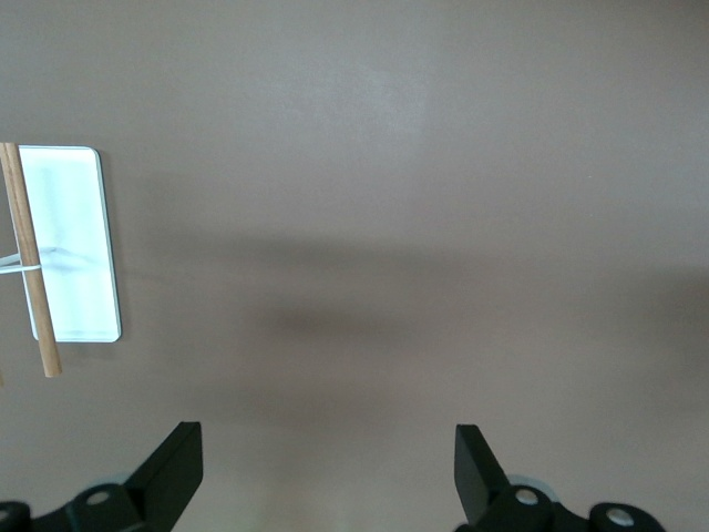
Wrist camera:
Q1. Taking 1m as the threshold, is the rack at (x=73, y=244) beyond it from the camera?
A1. no

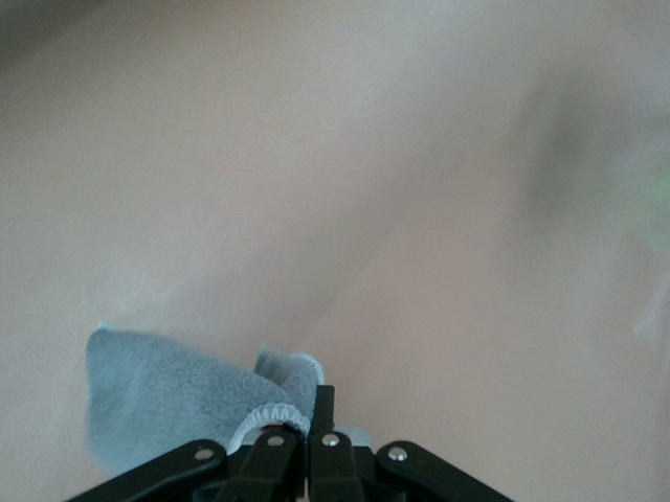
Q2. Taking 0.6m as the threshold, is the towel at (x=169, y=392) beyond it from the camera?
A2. no

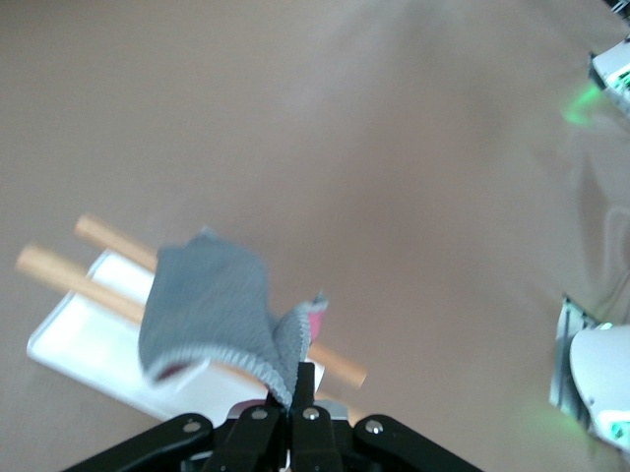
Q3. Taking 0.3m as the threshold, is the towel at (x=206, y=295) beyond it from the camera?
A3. no

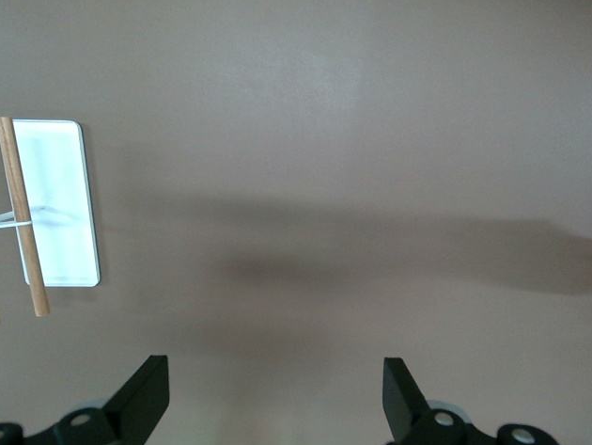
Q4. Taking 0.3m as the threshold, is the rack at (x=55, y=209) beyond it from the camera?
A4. yes

